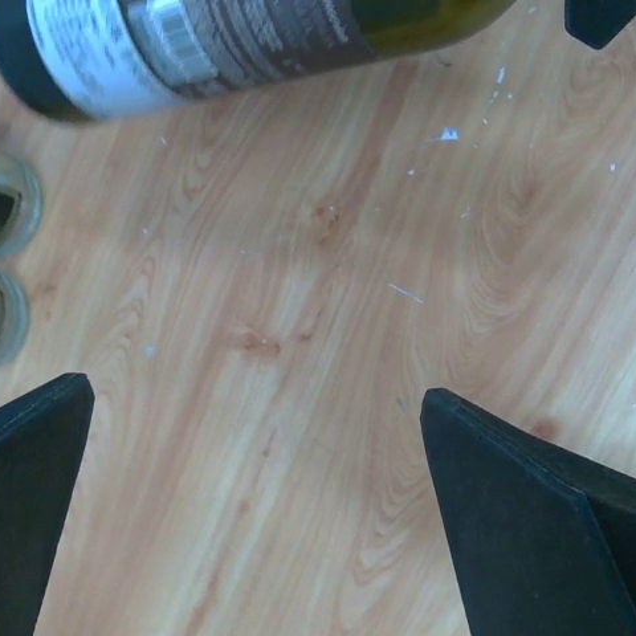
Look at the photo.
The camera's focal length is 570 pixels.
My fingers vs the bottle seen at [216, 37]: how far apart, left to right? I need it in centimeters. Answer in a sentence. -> Measured left/right from the fingertips, the bottle seen at [216, 37] sits 1.5 cm to the left.
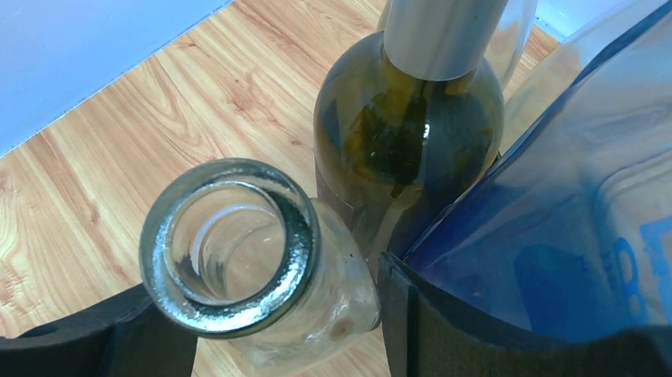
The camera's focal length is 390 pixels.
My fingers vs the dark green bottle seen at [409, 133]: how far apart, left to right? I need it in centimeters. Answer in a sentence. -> Measured left/right from the fingertips, the dark green bottle seen at [409, 133] sits 3.9 cm to the right.
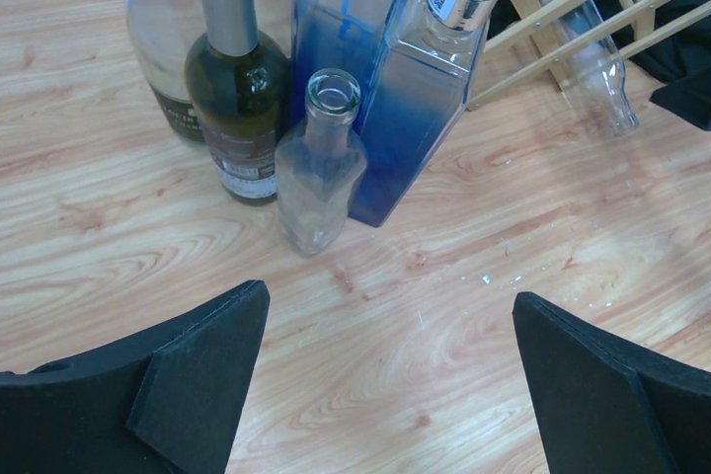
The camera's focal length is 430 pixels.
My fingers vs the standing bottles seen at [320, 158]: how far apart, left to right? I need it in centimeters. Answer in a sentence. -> Measured left/right from the fingertips, the standing bottles seen at [320, 158] sits 4.7 cm to the left.
